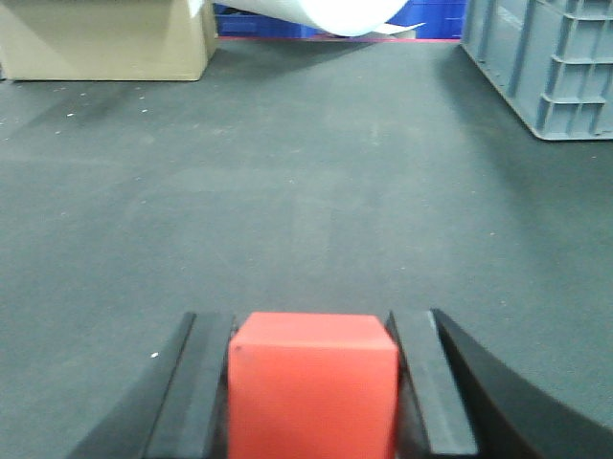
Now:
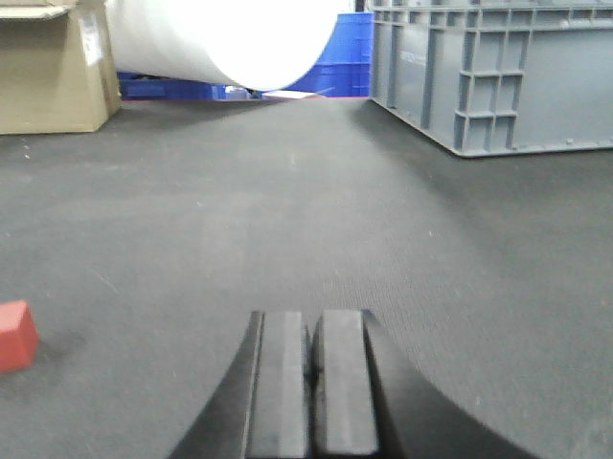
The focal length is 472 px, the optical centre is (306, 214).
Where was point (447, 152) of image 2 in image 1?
[528, 132]
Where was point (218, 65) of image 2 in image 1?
[311, 17]
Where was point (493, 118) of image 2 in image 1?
[579, 104]
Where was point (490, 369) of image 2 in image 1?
hidden
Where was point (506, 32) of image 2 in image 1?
[605, 21]
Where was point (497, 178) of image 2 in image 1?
[571, 169]
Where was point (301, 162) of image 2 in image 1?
[382, 133]
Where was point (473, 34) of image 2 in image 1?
[571, 20]
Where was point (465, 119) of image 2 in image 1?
[550, 103]
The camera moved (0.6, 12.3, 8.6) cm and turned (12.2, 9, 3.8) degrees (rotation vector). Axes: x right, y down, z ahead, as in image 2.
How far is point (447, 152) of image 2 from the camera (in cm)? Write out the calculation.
In image 1: (528, 132)
Lens distortion: small
Corrected for the turn = (528, 132) rotated by (-12.2, -9, -3.8) degrees = (438, 224)
Parallax in y = 224 - 152 = 72 px
Pixels from centre = 224 - 214 = 10 px
Depth = (focal length · move down - pixels from centre · move ahead) / parallax = (472 · 12.3 - 10 · 8.6) / 72 = (5805.6 - 86) / 72 = 5719.6 / 72 = 79.4 cm
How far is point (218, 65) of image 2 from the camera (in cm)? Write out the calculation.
In image 1: (311, 17)
Lens distortion: small
Corrected for the turn = (311, 17) rotated by (-12.2, -9, -3.8) degrees = (229, 128)
Parallax in y = 128 - 65 = 63 px
Pixels from centre = 128 - 214 = -86 px
Depth = (focal length · move down - pixels from centre · move ahead) / parallax = (472 · 12.3 - (-86) · 8.6) / 63 = (5805.6 - (-739.6)) / 63 = 6545.2 / 63 = 103.9 cm
